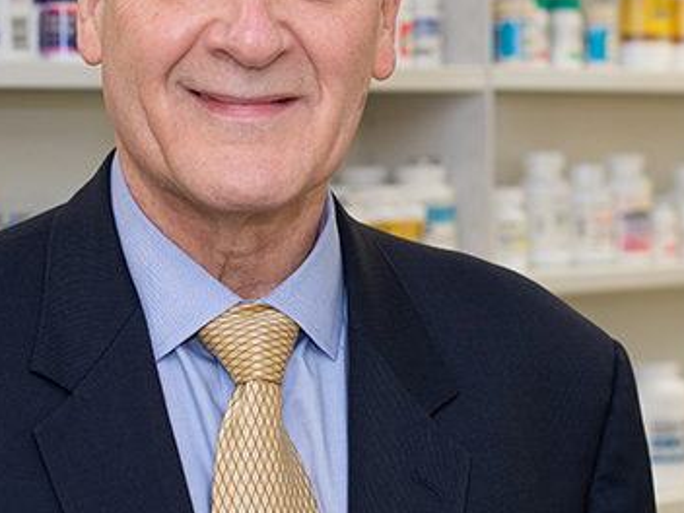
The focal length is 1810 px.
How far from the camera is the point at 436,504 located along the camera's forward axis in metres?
1.36

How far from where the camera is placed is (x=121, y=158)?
4.62 feet

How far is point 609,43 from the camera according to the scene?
10.9 ft

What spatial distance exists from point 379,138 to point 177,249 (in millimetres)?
1874

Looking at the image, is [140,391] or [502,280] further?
[502,280]

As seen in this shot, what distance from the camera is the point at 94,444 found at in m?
1.27

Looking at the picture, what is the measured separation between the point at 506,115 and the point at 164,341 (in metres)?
2.22

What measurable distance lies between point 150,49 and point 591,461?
0.50m

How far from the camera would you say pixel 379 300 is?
145cm

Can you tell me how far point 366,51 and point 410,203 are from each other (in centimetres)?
165

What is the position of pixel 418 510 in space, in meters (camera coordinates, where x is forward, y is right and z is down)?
(1.35, 0.06, 0.19)

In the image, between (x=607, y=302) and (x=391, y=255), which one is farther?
(x=607, y=302)

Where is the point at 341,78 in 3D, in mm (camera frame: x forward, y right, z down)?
(1324, -1, -130)

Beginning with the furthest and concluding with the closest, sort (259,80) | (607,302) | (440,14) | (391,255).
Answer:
(607,302), (440,14), (391,255), (259,80)

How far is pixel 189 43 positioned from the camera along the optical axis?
4.22 feet

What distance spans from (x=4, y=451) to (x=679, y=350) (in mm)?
2724

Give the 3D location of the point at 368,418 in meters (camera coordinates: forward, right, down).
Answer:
(1.39, 0.02, 0.12)

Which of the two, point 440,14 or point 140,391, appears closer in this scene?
point 140,391

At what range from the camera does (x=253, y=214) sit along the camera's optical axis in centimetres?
134

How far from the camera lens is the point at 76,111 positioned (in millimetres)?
2940

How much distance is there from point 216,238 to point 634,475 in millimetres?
412

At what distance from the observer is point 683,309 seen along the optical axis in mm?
3824

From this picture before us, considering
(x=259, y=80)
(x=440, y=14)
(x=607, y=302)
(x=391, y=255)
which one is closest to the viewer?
(x=259, y=80)
